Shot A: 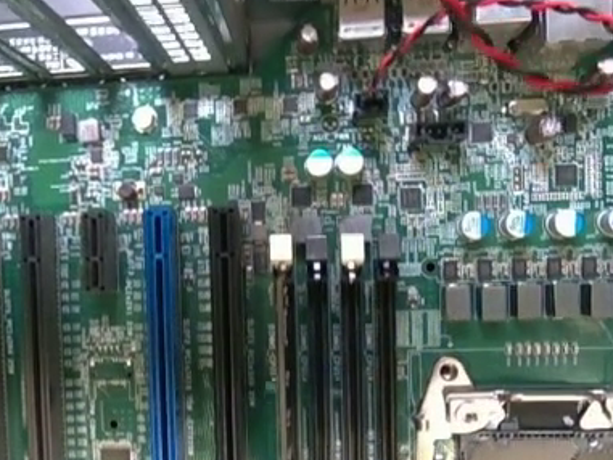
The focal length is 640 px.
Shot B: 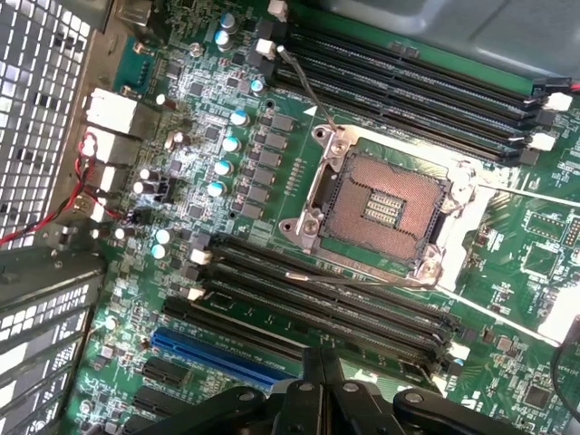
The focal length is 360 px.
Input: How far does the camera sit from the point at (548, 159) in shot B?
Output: around 193 mm
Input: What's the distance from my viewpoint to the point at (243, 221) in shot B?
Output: around 208 mm
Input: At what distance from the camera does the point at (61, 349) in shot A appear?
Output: around 200 mm
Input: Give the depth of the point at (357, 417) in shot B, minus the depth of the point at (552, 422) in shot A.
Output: -109 mm
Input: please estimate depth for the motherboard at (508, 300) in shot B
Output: around 200 mm
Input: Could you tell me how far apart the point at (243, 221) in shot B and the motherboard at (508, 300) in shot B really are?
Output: around 158 mm
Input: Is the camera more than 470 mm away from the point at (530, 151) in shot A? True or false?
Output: false
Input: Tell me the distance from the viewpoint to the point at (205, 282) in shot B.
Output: around 206 mm
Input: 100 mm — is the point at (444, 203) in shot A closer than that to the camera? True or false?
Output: false
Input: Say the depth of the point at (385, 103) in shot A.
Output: around 185 mm
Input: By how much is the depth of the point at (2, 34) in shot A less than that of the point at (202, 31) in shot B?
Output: 38 mm
